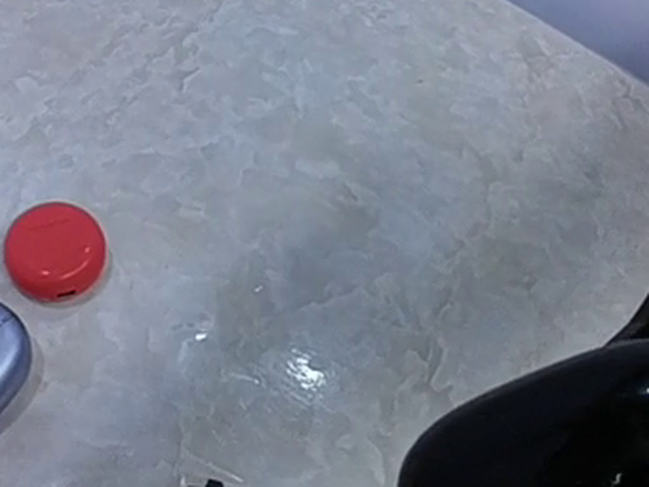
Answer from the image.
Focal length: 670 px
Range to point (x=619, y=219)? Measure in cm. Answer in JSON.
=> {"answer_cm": 41.2}
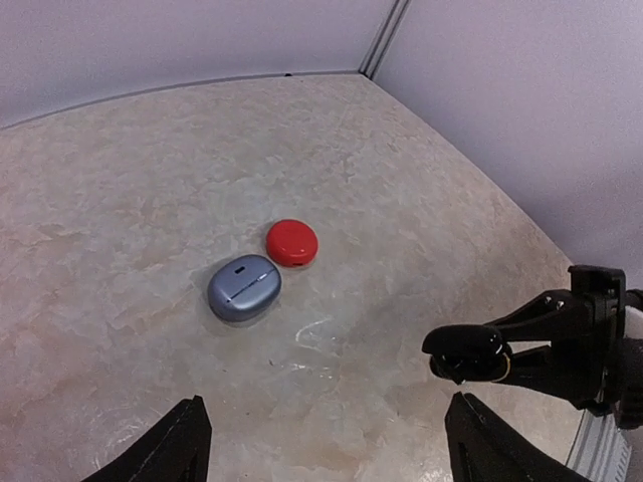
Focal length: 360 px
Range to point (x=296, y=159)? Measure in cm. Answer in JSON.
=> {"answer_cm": 44.0}
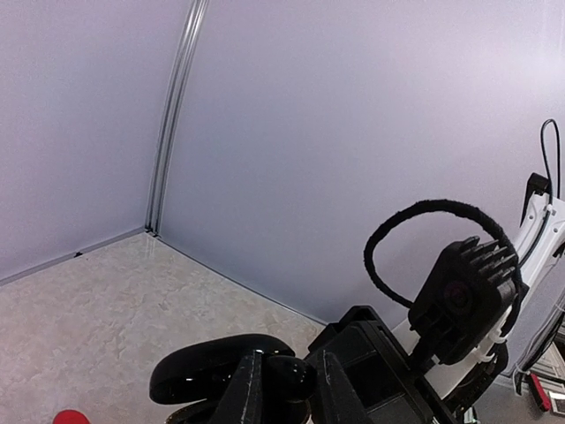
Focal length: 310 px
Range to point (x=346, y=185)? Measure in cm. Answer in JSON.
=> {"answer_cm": 61.5}
